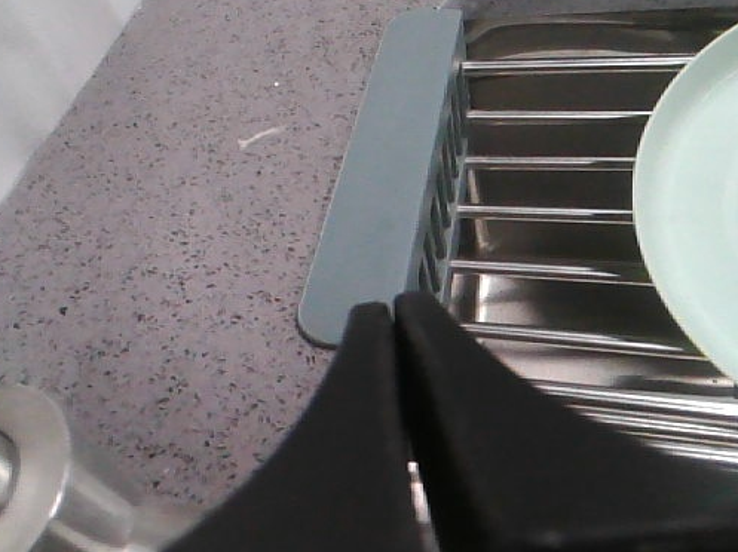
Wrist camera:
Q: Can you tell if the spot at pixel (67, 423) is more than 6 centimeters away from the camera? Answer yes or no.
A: Yes
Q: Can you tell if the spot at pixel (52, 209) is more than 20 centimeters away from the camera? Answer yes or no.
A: Yes
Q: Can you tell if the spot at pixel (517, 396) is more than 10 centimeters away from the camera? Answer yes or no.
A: No
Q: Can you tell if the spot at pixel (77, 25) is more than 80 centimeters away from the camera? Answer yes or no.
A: No
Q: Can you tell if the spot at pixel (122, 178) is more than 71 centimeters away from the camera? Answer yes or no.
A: No
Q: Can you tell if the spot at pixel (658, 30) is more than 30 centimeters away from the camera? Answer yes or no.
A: Yes
